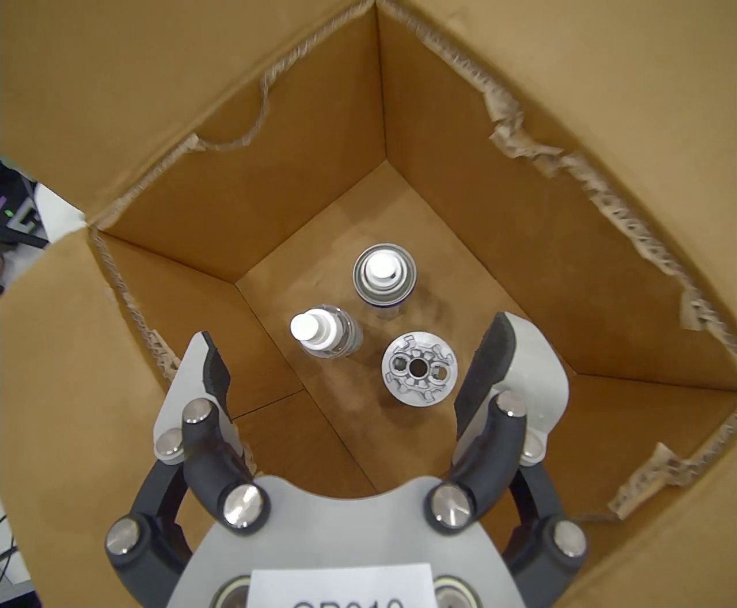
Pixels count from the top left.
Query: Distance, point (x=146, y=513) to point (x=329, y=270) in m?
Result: 0.243
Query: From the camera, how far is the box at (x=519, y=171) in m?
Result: 0.155
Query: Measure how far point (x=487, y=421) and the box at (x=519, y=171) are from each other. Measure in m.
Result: 0.147
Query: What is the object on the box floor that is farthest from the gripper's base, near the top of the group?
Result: A spray can with a white top
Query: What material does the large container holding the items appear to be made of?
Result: It appears to be made of brown corrugated cardboard.
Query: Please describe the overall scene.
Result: A two-fingered gripper in grey and black is positioned above an open box with torn edges. Three items rest on the floor of the box: a can with a white nozzle, a clear bottle with a white top, and a round grey part with holes in it.
